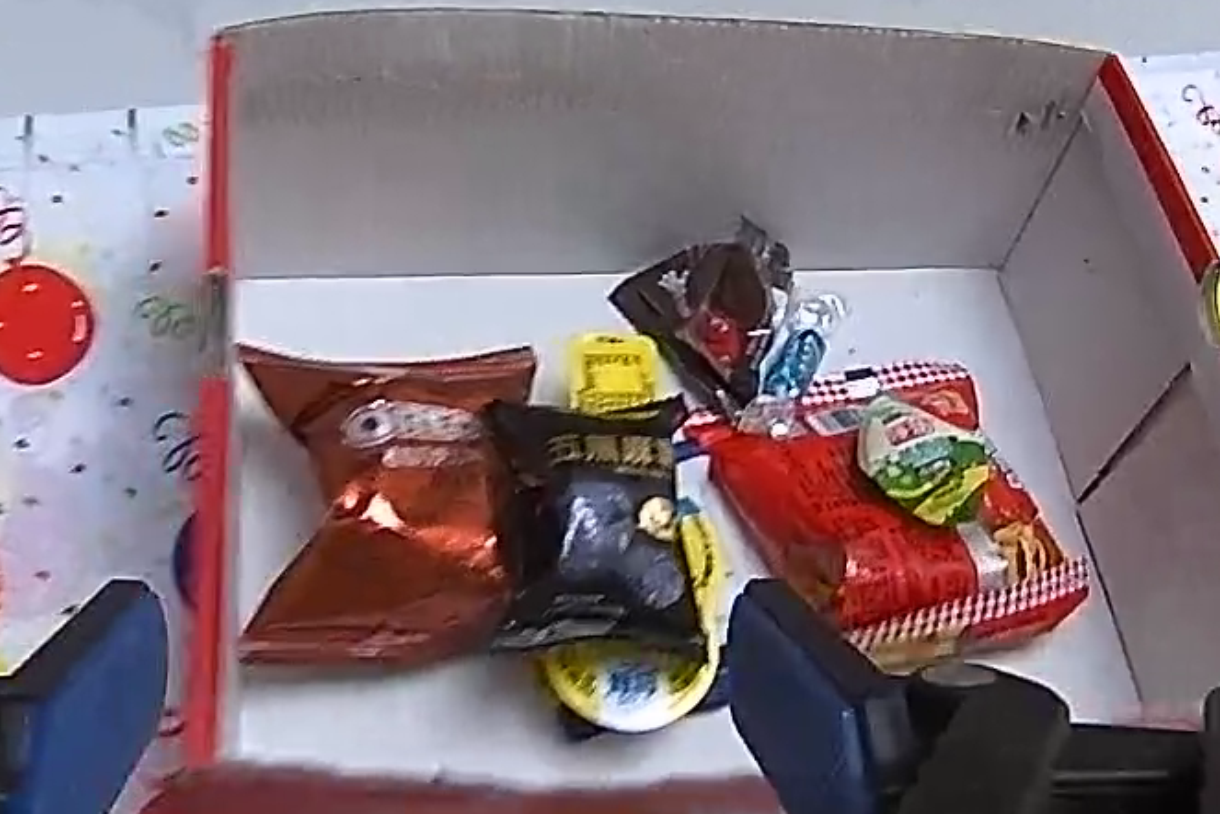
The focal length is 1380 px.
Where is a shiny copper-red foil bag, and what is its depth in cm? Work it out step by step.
Position in the image: (396, 577)
Edge pixels: (388, 365), (388, 665)
Span in the image = 665 - 365 = 300 px
Physical span: about 8.0 cm
Distance from the camera = focal length * physical span / span in the image = 1380 * 8.0 / 300 = 36.8 cm
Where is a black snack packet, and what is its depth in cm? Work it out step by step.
Position in the image: (591, 485)
Edge pixels: (591, 415), (599, 640)
Span in the image = sqrt((599 - 591)^2 + (640 - 415)^2) = 225 px
Physical span: about 5.8 cm
Distance from the camera = focal length * physical span / span in the image = 1380 * 5.8 / 225 = 35.6 cm
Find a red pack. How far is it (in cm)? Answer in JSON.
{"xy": [990, 577], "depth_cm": 36.6}
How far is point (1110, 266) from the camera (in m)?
0.402
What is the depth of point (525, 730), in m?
0.362
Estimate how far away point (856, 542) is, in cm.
36.8
